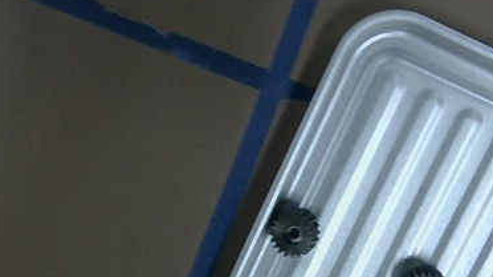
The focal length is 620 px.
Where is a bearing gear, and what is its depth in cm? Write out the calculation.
Position in the image: (292, 228)
Endpoints: (270, 219), (316, 242)
Size in pixels = sqrt((316 - 270)**2 + (242 - 219)**2) = 51 px
Real size ~ 2.4 cm
Depth = focal length * real size / size in pixels = 620 * 2.4 / 51 = 29.2 cm
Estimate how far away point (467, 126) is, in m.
0.282
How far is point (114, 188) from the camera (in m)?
0.286
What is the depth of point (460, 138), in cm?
28.3
